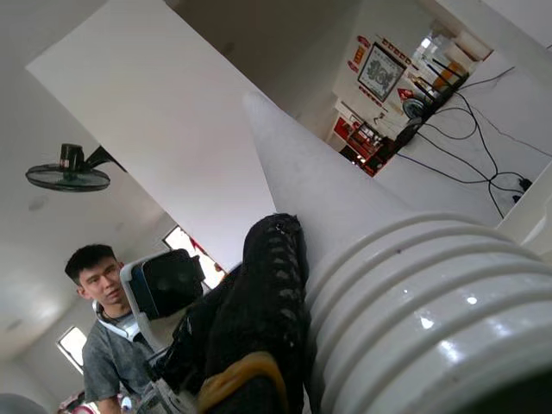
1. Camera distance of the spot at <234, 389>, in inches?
2.5 in
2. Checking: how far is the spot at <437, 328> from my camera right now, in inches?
2.5 in
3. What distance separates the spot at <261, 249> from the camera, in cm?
7.8 cm
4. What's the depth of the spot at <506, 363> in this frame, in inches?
2.1 in
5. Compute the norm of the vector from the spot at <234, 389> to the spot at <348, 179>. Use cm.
6.4 cm
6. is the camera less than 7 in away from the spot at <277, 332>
yep
